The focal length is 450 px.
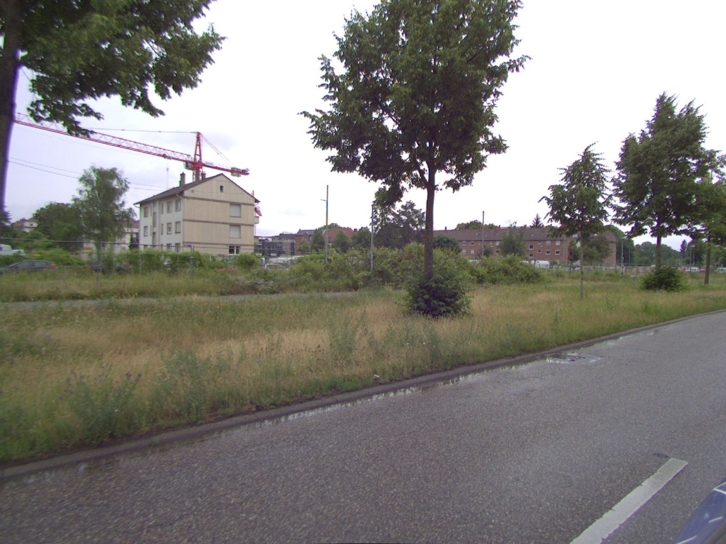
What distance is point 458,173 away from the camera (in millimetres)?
13230

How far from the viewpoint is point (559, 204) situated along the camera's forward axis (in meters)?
19.4

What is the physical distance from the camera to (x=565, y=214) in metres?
19.4

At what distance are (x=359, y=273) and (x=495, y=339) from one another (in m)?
15.2

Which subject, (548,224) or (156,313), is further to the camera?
(548,224)

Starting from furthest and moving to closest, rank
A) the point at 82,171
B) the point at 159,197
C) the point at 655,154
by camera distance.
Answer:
the point at 159,197
the point at 82,171
the point at 655,154

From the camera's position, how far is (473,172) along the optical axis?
1374 cm

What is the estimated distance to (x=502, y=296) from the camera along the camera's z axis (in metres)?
19.1

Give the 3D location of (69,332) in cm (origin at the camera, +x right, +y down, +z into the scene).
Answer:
(-562, 112, 869)

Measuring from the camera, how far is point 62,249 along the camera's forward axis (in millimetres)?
48731

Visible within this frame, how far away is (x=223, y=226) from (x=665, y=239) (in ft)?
165

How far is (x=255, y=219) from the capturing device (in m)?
63.9

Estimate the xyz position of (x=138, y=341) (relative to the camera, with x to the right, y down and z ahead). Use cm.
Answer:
(-437, 131, 882)

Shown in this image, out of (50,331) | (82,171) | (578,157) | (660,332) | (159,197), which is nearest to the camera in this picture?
(50,331)

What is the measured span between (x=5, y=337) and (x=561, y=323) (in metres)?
10.9

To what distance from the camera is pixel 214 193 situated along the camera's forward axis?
59.4m

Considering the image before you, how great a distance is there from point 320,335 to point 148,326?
15.8ft

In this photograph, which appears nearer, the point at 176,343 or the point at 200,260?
the point at 176,343

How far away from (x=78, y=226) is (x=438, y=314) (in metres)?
50.4

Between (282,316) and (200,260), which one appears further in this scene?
(200,260)

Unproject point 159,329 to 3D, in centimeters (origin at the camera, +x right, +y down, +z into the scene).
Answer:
(-450, 121, 999)

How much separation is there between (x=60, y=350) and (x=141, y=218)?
69185mm

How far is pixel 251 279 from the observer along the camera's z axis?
20.2 meters
